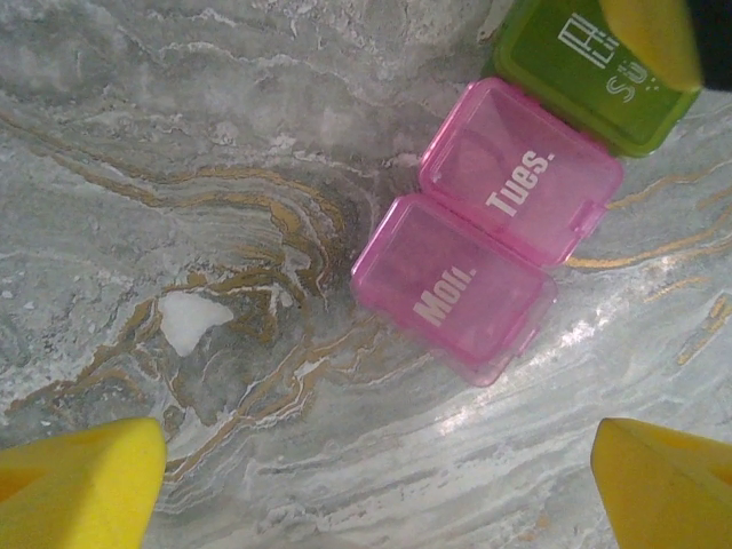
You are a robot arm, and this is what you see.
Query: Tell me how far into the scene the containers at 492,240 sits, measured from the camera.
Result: About 10.1 cm.
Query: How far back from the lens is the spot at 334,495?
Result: About 14.3 cm.
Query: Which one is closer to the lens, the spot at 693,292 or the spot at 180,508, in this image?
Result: The spot at 693,292.
